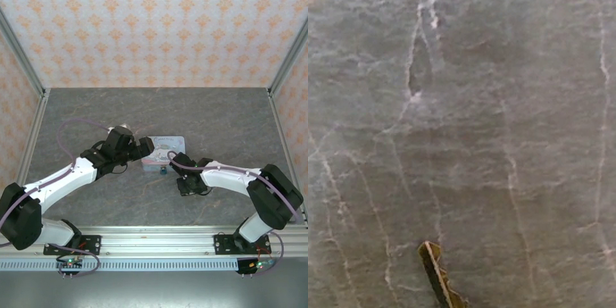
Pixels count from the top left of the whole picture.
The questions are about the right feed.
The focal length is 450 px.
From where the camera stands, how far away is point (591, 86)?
81 millimetres

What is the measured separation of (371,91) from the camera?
8.0 centimetres

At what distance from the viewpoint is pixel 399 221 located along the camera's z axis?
0.280 ft

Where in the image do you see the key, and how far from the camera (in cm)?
(443,281), 8.8 cm

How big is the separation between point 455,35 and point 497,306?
5.4cm

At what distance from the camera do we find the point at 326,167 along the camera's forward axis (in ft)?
0.270

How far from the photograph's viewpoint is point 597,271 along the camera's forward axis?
0.090 metres

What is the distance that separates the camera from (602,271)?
0.090m

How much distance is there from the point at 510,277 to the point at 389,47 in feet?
0.165

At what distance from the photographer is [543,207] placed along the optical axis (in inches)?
3.39

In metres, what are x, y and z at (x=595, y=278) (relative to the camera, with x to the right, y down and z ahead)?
(0.027, 0.025, 0.090)

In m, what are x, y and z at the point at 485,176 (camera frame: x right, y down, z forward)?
(0.004, 0.004, 0.084)

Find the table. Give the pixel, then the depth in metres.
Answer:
(585,74), 0.081 metres

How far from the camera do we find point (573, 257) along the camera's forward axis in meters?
0.089
